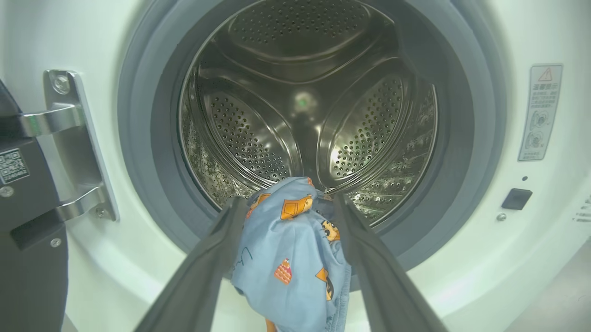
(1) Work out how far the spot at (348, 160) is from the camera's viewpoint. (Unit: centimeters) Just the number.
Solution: 56.6
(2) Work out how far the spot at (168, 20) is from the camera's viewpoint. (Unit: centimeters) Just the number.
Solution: 14.6
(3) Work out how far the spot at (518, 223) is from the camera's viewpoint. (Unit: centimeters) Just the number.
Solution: 21.9
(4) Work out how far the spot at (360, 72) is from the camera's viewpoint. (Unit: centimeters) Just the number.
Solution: 46.3
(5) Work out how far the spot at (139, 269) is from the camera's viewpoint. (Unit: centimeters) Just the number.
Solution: 25.4
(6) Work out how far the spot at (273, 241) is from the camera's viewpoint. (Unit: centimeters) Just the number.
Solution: 22.7
